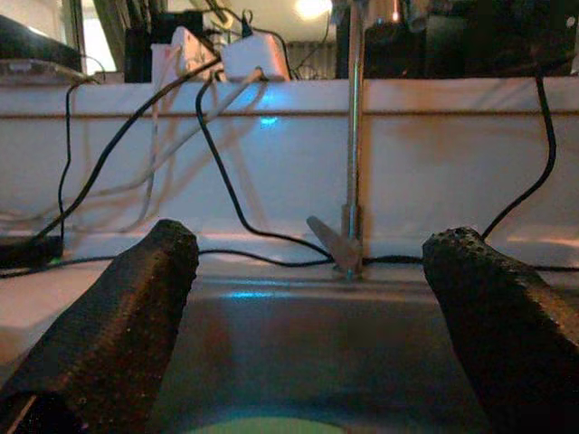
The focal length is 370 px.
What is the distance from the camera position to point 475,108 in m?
0.419

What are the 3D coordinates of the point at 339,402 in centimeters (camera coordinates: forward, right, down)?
(40.8, 5.9, 21.9)

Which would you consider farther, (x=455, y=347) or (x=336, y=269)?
(x=336, y=269)

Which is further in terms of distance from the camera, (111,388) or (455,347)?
(455,347)

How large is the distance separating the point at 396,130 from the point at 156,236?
0.413 meters

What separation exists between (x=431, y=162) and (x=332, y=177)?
4.99 inches

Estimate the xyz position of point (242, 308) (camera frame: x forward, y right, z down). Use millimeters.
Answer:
(407, -53, 111)

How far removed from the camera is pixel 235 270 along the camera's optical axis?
461 millimetres

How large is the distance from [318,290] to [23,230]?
0.433 metres

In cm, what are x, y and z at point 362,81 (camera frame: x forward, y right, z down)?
(39.6, 8.2, -14.3)

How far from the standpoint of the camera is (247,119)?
47.1cm

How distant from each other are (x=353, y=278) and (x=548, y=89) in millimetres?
299

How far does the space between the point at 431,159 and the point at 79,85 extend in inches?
18.14

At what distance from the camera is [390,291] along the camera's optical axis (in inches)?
15.87

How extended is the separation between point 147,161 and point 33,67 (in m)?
0.166

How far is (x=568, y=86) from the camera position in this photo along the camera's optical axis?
39.0 cm

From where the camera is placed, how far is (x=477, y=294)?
77mm

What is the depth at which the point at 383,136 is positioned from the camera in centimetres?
45.2

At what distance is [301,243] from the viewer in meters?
0.460

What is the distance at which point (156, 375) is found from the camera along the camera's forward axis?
0.070 metres

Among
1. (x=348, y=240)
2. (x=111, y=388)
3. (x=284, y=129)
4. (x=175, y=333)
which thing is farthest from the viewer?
(x=284, y=129)

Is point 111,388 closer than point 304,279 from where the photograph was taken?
Yes

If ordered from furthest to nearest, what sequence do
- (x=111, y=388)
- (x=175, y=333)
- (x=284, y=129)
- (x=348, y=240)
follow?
(x=284, y=129), (x=348, y=240), (x=175, y=333), (x=111, y=388)
